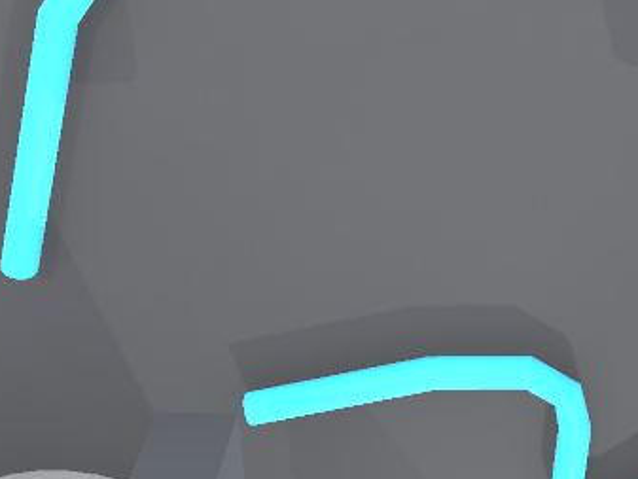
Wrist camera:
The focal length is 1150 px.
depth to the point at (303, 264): 17 centimetres
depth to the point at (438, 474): 19 centimetres
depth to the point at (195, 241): 17 centimetres
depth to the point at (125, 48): 16 centimetres
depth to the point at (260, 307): 17 centimetres
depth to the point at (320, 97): 16 centimetres
